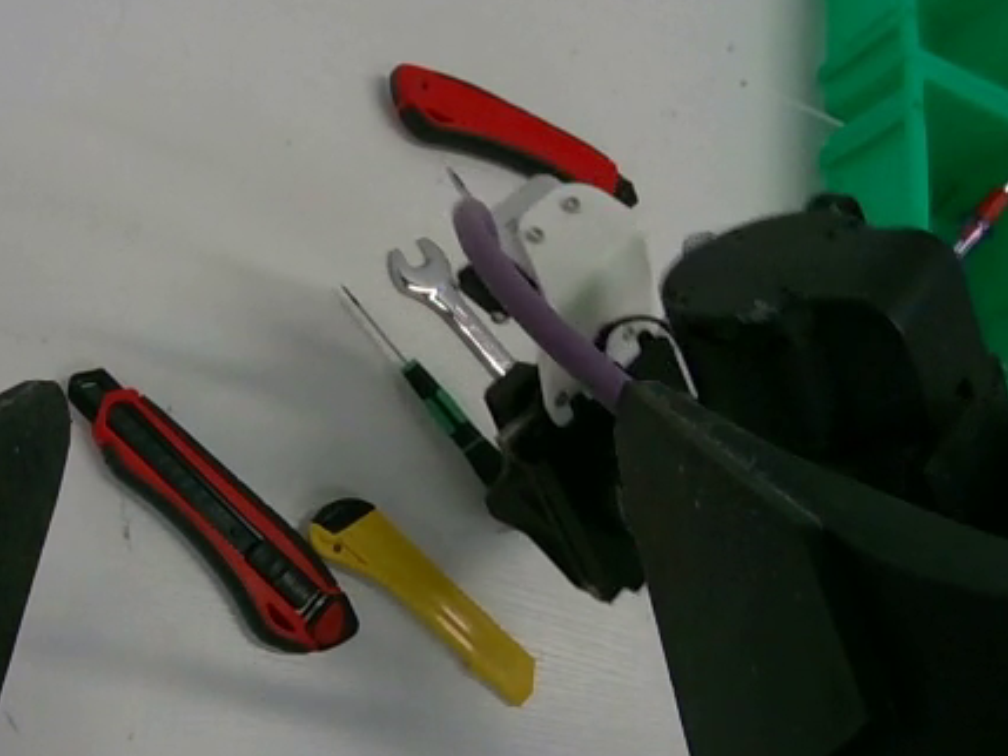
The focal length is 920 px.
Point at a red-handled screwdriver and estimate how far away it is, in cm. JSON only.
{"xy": [992, 205], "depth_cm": 55.0}
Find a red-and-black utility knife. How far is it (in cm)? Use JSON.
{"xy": [292, 604], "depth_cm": 37.4}
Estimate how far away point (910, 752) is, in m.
0.070
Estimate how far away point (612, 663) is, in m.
0.432
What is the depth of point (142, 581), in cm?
37.5
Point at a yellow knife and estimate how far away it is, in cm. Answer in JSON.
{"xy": [351, 534], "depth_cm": 39.7}
